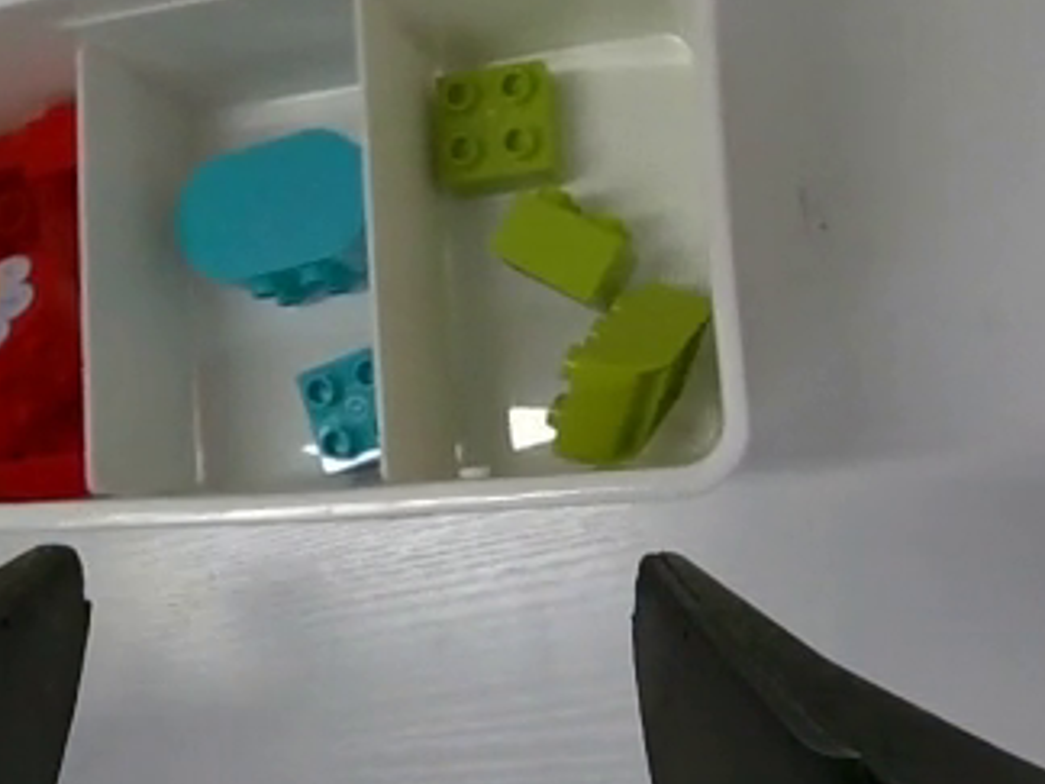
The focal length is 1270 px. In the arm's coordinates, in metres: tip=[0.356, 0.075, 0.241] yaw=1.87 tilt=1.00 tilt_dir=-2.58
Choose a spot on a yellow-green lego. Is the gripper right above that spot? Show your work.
Yellow-green lego: pixel (498, 111)
Where the gripper would land: (682, 542)
Gap right in the picture ≈ -0.044 m
Gap up in the picture ≈ 0.120 m
Picture right, in the arm's axes = (cos(yaw), sin(yaw)) = (cos(1.87), sin(1.87)) = (-0.295, 0.956)
Picture up, in the arm's axes = (-sin(yaw), cos(yaw)) = (-0.956, -0.295)
Move = gap right · picture right + gap up · picture up = -0.044 · (-0.295, 0.956) + 0.120 · (-0.956, -0.295) = (-0.102, -0.077) m
Target = tip + move = (0.356, 0.075) + (-0.102, -0.077) = (0.254, -0.002) m
Length of the move = √((-0.102)² + (-0.077)²) = 0.128 m
Lined up (within 0.02 m)? 0.128 ≥ 0.02, so no
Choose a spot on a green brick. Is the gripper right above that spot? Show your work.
Green brick: pixel (627, 369)
Where the gripper would land: (682, 542)
Gap right in the picture ≈ -0.003 m
Gap up in the picture ≈ 0.043 m
Picture right, in the arm's axes = (cos(yaw), sin(yaw)) = (cos(1.87), sin(1.87)) = (-0.295, 0.956)
Picture up, in the arm's axes = (-sin(yaw), cos(yaw)) = (-0.956, -0.295)
Move = gap right · picture right + gap up · picture up = -0.003 · (-0.295, 0.956) + 0.043 · (-0.956, -0.295) = (-0.040, -0.016) m
Target = tip + move = (0.356, 0.075) + (-0.040, -0.016) = (0.316, 0.059) m
Length of the move = √((-0.040)² + (-0.016)²) = 0.043 m
Lined up (within 0.02 m)? 0.043 ≥ 0.02, so no
